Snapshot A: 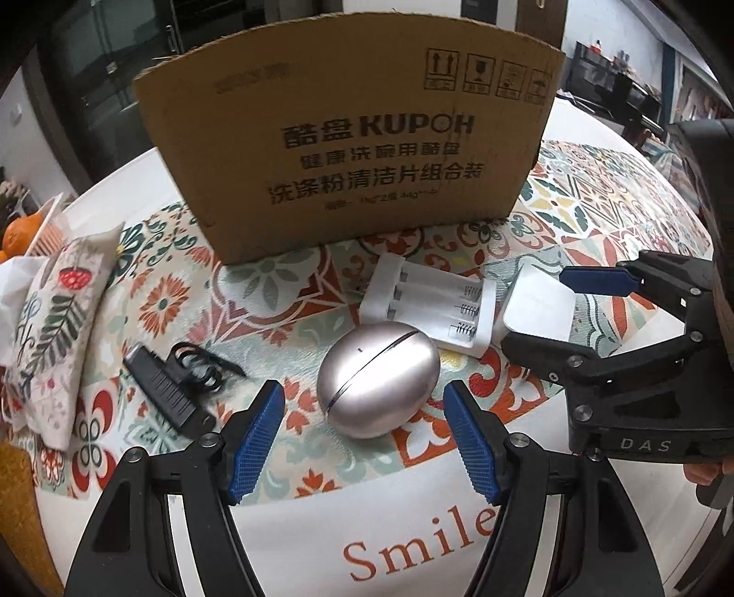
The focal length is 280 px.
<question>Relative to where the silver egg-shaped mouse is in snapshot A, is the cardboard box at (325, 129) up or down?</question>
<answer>up</answer>
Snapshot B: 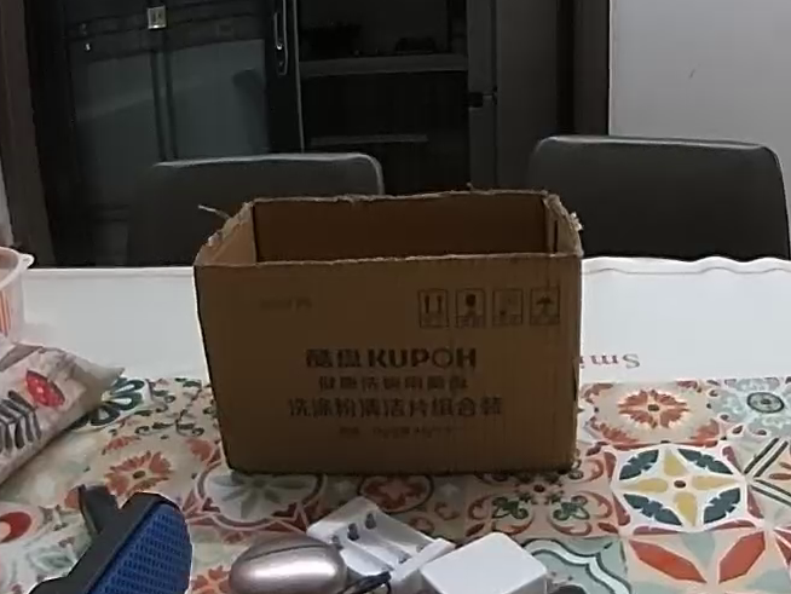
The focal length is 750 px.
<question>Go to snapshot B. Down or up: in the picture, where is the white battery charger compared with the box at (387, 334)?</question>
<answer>down</answer>
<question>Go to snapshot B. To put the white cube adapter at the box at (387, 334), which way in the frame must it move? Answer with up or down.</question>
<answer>up</answer>
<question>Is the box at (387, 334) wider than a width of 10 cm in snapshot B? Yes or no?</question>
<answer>Yes</answer>
